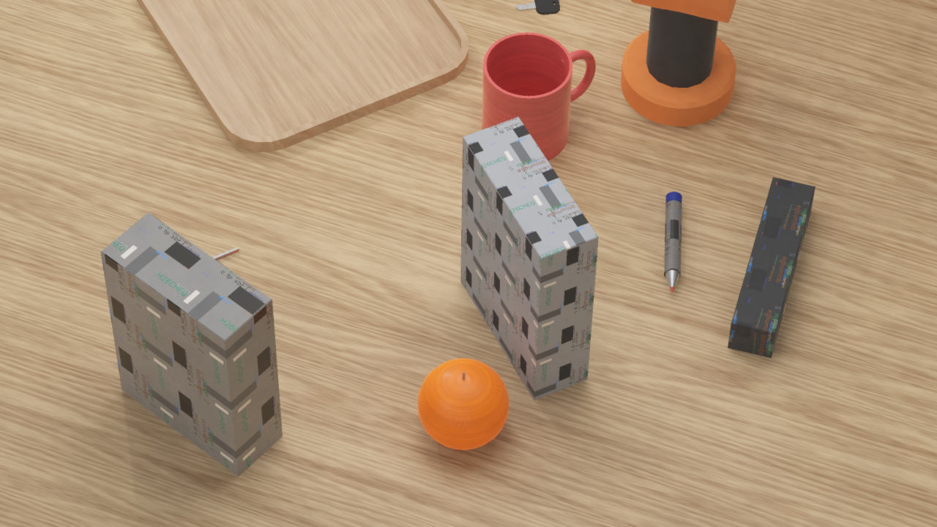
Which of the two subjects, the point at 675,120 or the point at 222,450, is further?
the point at 675,120

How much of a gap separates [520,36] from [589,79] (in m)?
0.089

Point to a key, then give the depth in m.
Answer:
(541, 6), 2.825 m

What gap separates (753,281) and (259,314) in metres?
0.508

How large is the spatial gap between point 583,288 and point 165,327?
37.4 centimetres

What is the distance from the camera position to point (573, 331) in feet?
8.059

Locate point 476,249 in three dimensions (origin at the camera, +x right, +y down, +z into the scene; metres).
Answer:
(0.008, -0.013, 2.513)

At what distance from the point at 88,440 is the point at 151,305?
7.66 inches

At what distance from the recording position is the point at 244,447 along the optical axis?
2.435 m

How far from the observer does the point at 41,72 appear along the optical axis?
276.3cm

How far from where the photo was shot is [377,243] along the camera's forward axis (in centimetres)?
262.9

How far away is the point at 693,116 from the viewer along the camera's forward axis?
8.897ft

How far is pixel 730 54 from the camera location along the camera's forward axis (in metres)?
2.744

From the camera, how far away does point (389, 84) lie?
275.4 cm

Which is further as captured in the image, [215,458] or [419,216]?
[419,216]

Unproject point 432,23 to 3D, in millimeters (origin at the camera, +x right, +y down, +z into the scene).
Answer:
(-38, -249, 2808)

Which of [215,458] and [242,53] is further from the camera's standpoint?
[242,53]

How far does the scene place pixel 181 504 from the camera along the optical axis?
243.9cm
